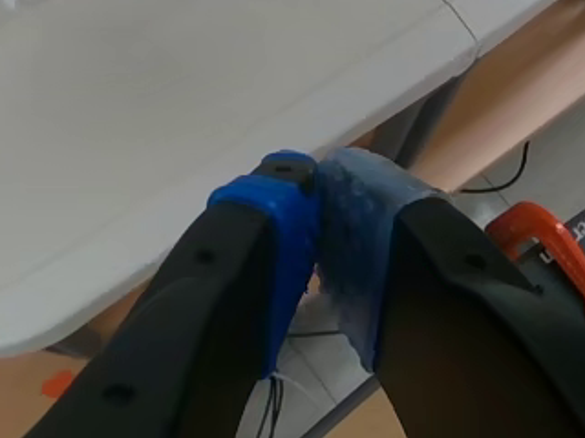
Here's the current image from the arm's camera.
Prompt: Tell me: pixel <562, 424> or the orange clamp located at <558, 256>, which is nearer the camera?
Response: pixel <562, 424>

